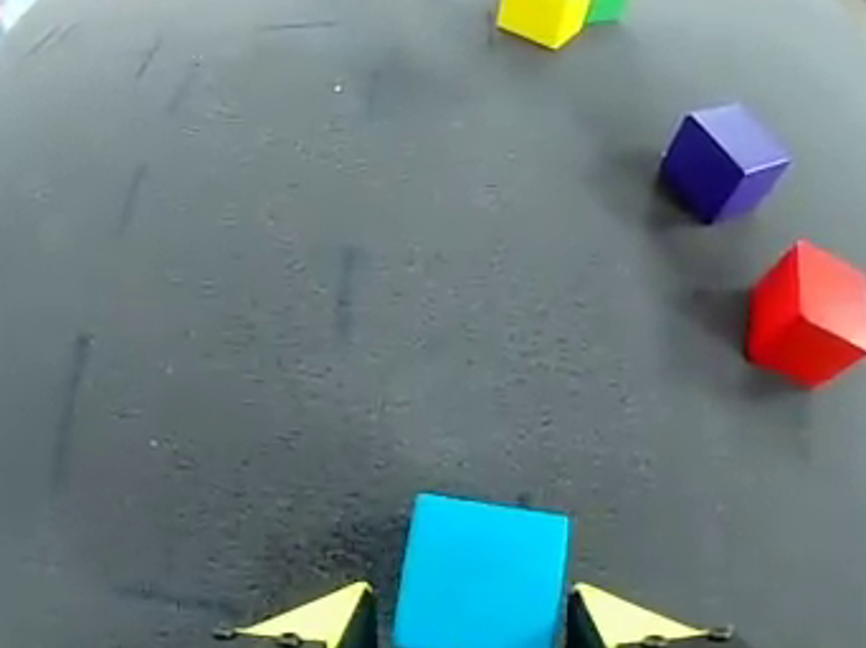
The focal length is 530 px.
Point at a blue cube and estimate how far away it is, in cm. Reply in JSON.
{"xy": [482, 575], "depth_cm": 9.4}
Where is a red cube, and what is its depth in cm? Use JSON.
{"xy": [809, 305], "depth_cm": 12.8}
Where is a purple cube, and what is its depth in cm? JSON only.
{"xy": [725, 163], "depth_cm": 15.0}
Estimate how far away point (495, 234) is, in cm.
16.0
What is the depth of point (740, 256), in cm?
16.9
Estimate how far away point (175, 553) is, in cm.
11.7
